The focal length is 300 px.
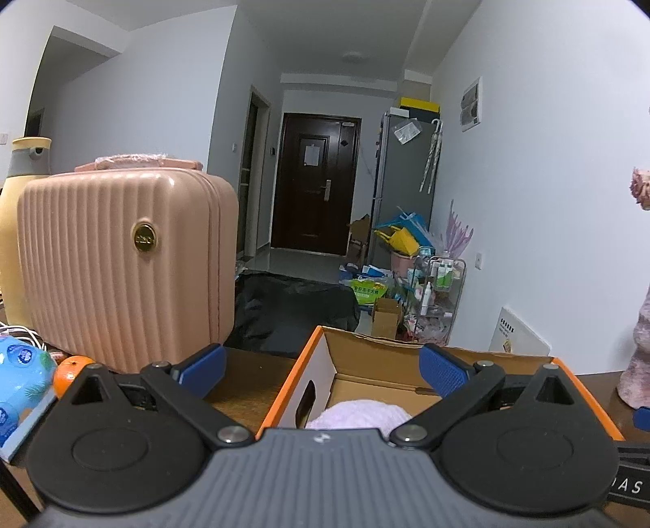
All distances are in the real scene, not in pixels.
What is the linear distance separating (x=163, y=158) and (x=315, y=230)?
171.96 inches

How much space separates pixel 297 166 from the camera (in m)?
4.40

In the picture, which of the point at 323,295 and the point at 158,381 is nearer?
the point at 158,381

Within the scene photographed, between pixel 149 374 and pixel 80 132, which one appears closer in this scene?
pixel 149 374

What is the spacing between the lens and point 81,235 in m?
0.24

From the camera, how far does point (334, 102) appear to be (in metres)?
4.07

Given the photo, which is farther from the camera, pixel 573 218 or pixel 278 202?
pixel 278 202

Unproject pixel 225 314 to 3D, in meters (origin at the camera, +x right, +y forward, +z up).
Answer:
(-0.119, 0.354, -0.052)

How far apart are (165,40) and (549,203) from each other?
327.1cm

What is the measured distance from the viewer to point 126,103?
2.16 meters

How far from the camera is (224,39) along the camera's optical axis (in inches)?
78.45

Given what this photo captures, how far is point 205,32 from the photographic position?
1971 millimetres

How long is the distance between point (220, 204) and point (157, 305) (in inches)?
4.74

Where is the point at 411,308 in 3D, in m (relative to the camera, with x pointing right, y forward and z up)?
(0.600, 2.006, -0.252)

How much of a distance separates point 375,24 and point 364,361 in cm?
310.4

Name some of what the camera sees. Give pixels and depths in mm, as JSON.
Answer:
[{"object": "pink suitcase", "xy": [126, 264], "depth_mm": 242}]

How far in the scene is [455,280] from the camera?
178.2 cm

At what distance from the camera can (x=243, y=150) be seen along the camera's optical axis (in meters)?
3.28
